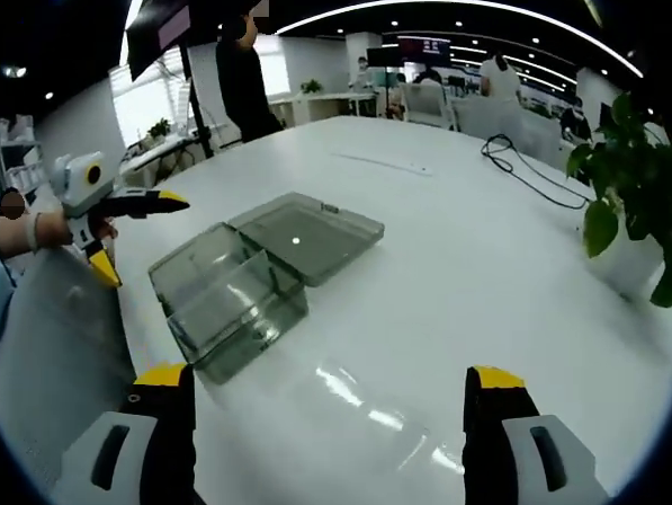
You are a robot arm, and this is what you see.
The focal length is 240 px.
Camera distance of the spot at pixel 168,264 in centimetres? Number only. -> 23
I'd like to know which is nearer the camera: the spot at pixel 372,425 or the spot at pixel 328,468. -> spot at pixel 328,468
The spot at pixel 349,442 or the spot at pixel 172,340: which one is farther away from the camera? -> spot at pixel 172,340
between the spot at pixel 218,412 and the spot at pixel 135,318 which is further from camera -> spot at pixel 135,318
